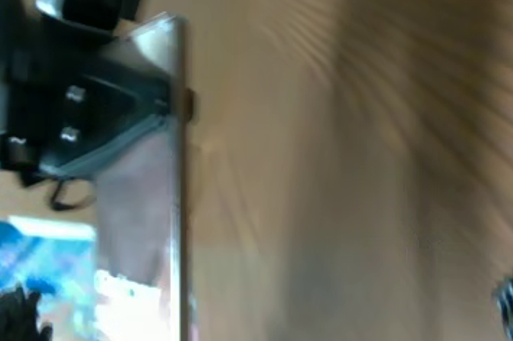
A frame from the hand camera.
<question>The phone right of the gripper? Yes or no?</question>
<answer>no</answer>
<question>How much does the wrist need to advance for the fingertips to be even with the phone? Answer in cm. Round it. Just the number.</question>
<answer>10</answer>
